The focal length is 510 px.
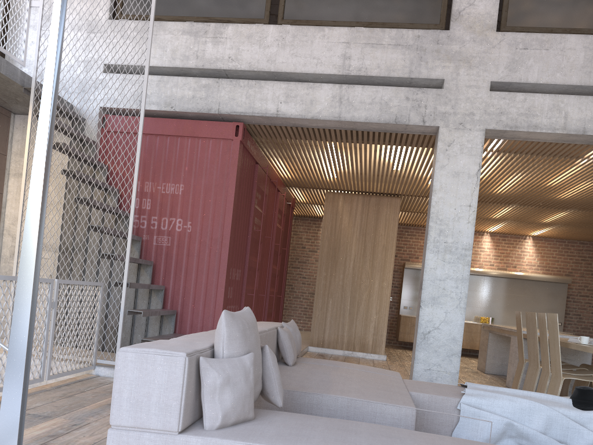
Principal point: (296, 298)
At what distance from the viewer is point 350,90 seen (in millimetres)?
6155

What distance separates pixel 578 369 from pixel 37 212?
6362 mm

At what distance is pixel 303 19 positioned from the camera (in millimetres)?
6313

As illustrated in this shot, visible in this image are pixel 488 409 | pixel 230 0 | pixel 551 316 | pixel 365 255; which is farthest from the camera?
pixel 365 255

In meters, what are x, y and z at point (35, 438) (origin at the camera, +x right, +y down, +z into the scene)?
(-1.68, 0.90, 3.27)

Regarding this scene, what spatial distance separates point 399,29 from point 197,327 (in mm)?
4403

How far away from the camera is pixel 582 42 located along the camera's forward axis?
19.0ft

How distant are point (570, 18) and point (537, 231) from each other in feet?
23.9

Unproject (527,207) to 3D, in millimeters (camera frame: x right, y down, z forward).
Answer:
(4481, -1784, 9861)

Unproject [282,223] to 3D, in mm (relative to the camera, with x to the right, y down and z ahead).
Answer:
(-272, -1498, 10136)

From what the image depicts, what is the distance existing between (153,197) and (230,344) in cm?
465

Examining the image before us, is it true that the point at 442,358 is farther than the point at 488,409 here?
Yes

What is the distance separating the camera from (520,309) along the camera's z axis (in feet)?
42.6

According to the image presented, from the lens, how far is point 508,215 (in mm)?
10905

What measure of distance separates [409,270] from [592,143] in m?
7.42

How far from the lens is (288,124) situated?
6522 mm

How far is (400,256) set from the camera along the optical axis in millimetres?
13807

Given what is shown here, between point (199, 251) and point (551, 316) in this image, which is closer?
point (551, 316)

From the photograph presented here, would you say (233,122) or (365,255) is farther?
(365,255)

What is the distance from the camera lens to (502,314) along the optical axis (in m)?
13.0

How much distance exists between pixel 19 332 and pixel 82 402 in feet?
6.32

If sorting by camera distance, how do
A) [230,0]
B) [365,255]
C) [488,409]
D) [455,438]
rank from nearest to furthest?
[455,438], [488,409], [230,0], [365,255]

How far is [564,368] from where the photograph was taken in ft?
20.3
